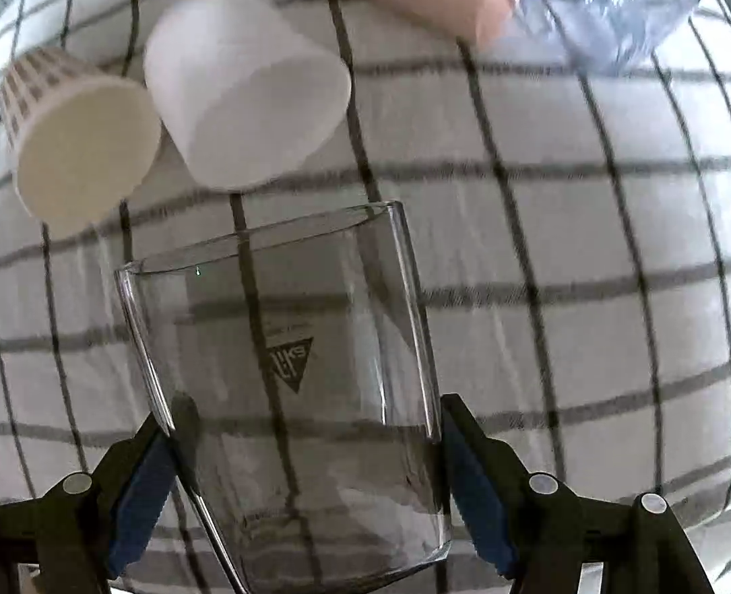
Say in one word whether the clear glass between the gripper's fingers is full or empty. Empty
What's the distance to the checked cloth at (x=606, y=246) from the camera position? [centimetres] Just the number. 16.3
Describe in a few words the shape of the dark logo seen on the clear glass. A downward-pointing triangle
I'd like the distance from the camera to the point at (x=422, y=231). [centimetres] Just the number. 16.8
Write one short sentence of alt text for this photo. A robot gripper holds a clear glass above a checked cloth with paper cups nearby.
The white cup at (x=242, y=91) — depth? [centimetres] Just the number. 11.3
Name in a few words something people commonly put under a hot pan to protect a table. A trivet or heatproof mat
